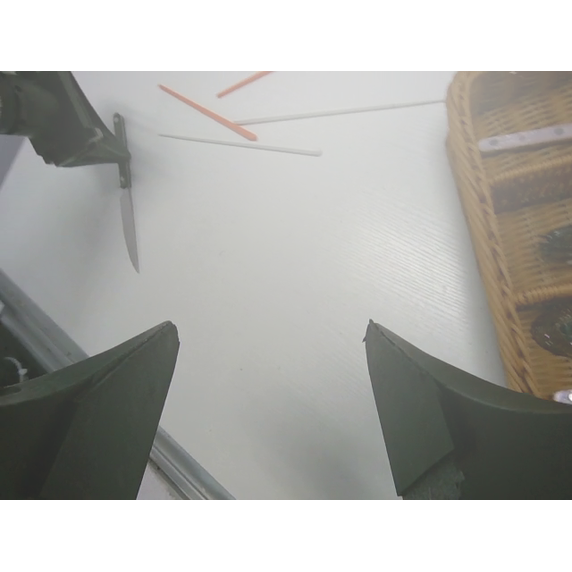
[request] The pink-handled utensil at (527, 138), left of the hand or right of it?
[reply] right
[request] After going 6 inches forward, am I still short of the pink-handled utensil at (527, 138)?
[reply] yes
